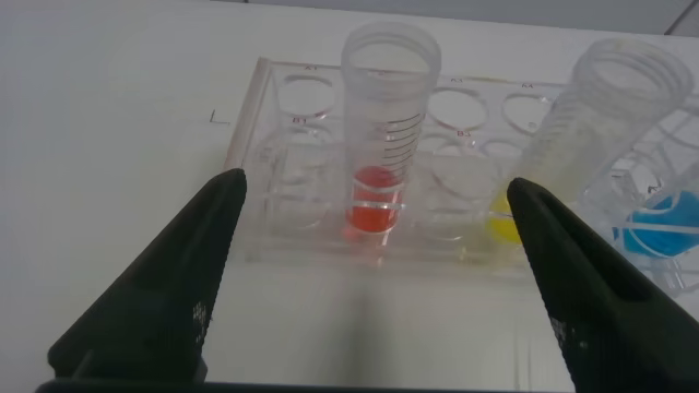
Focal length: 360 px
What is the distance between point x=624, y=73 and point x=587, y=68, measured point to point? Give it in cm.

1.1 cm

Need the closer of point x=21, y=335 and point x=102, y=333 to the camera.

Point x=102, y=333

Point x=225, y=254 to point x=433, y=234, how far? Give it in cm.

13.6 cm

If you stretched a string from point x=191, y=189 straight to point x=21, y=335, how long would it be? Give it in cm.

11.2 cm

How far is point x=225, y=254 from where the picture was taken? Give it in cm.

10.3 cm

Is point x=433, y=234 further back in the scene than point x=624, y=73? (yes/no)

Yes

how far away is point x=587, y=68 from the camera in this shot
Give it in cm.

11.4 cm

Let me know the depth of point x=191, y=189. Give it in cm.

22.8 cm

